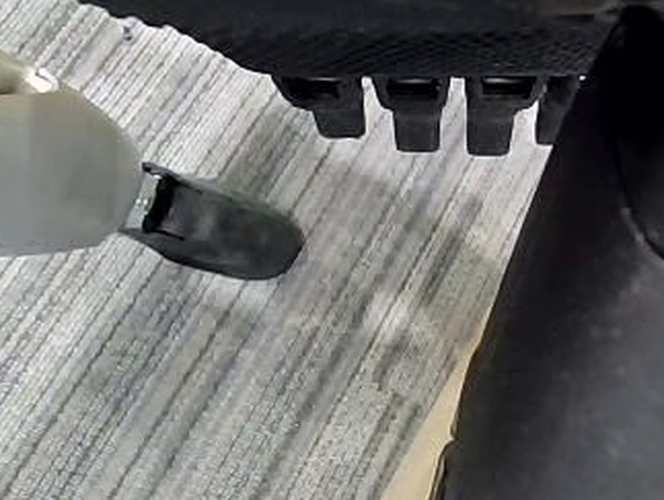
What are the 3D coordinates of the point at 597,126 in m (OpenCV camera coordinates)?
(0.026, -0.012, 0.058)

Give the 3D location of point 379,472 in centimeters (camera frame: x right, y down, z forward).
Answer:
(4.1, 17.8, 52.8)

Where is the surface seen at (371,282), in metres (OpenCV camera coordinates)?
(0.034, 0.027, 0.530)

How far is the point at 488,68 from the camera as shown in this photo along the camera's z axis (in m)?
0.093

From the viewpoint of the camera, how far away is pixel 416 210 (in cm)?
53.3

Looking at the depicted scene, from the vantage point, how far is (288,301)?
1.728 ft

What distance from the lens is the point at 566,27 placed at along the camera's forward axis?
0.243 ft

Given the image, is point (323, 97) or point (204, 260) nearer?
point (323, 97)

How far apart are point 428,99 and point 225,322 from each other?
0.403 m

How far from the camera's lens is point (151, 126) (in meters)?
0.525

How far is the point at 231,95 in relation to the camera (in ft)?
1.730

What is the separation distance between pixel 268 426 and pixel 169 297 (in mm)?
127

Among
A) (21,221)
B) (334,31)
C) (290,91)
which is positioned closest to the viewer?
(334,31)

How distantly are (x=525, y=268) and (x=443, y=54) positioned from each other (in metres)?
0.038

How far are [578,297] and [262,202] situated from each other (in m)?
0.471

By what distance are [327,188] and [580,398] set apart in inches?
18.55

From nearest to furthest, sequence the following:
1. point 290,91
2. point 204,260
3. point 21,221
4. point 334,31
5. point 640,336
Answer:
point 640,336, point 334,31, point 290,91, point 21,221, point 204,260

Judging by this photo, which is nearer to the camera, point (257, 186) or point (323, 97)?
point (323, 97)

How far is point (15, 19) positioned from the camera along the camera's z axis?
0.527m

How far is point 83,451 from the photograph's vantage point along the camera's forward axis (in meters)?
0.526

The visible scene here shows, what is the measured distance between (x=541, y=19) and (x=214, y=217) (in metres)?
0.451

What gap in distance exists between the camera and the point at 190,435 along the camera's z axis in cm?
52.4

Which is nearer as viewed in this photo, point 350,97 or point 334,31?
point 334,31
